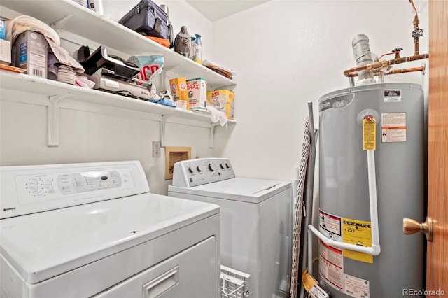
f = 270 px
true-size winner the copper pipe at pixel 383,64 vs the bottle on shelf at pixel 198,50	the copper pipe
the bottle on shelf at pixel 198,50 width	0.05 meters
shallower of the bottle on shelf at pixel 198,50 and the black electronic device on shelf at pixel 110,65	the black electronic device on shelf
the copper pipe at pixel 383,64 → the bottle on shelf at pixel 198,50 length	1.20 meters
